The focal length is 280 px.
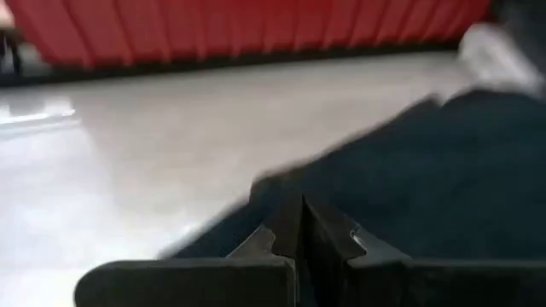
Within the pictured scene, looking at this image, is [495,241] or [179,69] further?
[179,69]

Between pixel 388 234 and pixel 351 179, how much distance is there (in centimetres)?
4.6

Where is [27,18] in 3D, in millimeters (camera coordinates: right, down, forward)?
(-184, -103, 204)

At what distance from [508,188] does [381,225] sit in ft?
0.386

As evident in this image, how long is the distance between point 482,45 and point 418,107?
0.412 feet

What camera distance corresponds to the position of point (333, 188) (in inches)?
7.93

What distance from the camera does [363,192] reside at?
0.669 ft

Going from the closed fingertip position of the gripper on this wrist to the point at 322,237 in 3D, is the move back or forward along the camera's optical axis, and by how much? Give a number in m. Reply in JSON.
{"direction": "back", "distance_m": 0.034}

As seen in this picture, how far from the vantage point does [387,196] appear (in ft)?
0.675

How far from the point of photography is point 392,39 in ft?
1.015

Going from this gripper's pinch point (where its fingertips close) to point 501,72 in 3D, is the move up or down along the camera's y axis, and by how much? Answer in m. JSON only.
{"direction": "up", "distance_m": 0.108}

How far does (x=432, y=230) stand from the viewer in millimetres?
196

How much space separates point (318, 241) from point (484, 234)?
184 mm

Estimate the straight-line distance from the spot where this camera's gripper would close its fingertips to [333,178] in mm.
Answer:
103

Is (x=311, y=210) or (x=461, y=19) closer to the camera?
(x=311, y=210)

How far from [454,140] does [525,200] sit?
0.068 metres

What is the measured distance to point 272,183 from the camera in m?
0.201

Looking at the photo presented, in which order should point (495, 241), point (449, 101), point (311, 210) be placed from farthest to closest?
point (449, 101) → point (495, 241) → point (311, 210)

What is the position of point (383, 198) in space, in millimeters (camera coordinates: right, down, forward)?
(80, 31, 204)

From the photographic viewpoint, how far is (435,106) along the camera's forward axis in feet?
0.867

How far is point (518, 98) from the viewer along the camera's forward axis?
0.857 feet

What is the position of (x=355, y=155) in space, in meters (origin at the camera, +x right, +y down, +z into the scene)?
(0.064, 0.000, 0.222)

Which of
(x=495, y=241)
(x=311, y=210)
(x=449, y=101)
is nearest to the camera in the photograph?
(x=311, y=210)

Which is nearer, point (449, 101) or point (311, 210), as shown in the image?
point (311, 210)

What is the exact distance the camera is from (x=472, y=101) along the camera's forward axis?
0.866 feet

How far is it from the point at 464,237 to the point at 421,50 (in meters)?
0.235

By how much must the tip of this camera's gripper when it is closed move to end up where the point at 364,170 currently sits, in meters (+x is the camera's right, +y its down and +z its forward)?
(0.059, -0.008, 0.105)
